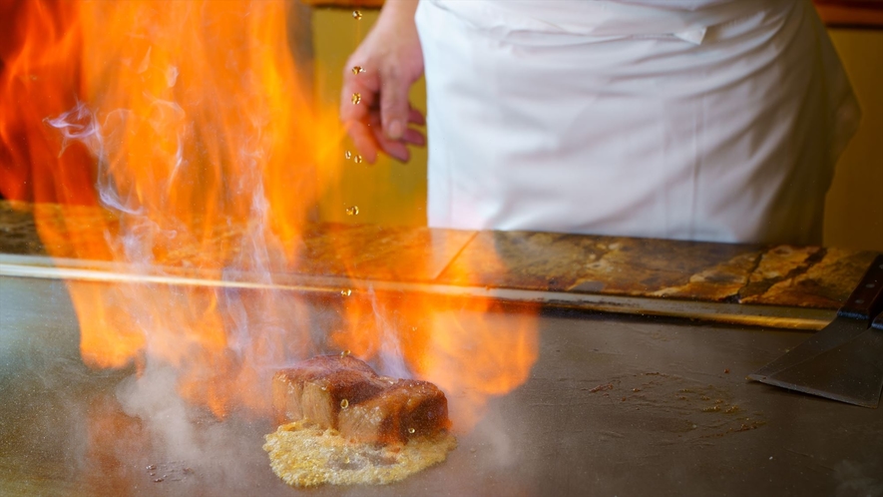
The picture puts the seared meat at (358, 401) at a depth of 0.882 m.
The object referred to as the seared meat at (358, 401) is roughly 0.120 m long.
